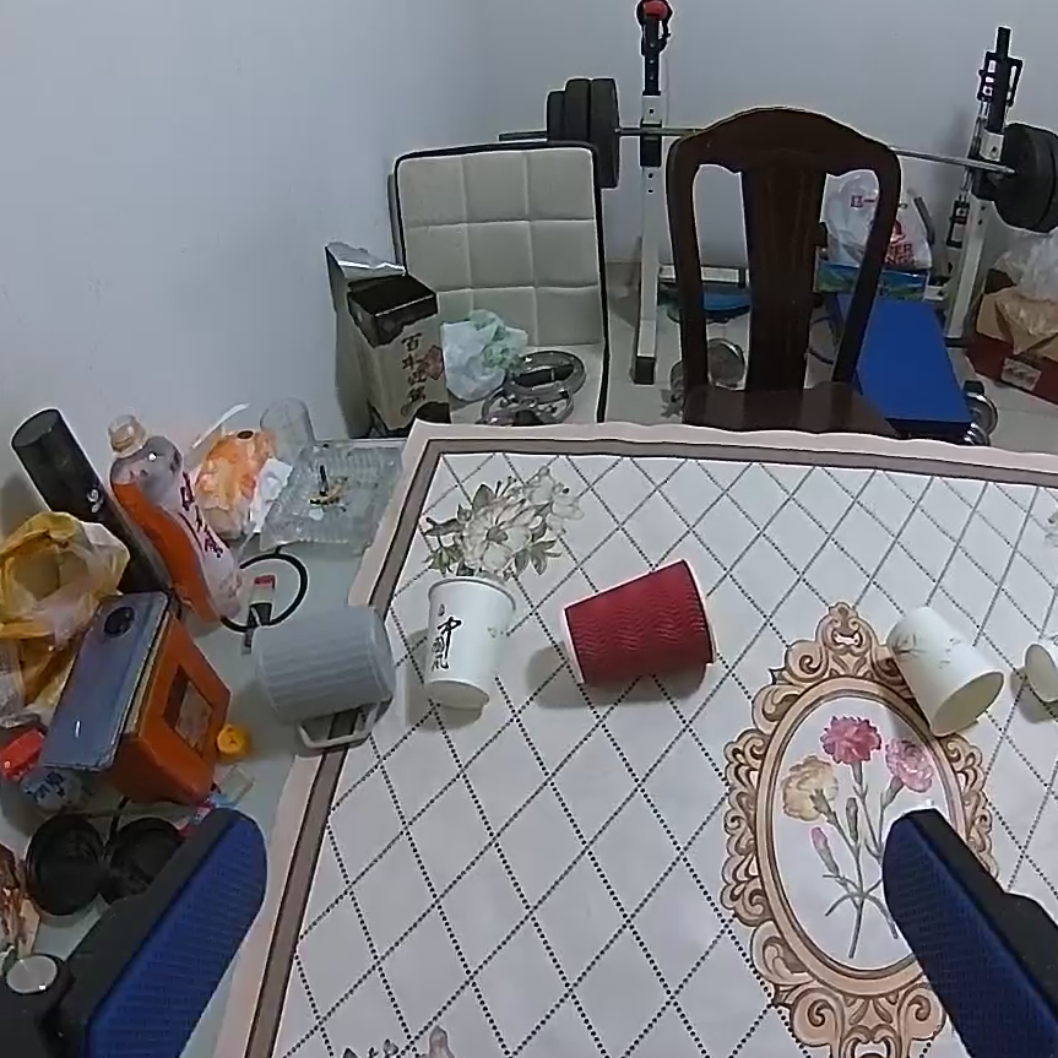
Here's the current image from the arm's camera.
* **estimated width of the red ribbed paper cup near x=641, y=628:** 2.9 inches
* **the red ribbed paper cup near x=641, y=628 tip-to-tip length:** 4.1 inches
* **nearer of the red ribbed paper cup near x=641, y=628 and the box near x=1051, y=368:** The red ribbed paper cup
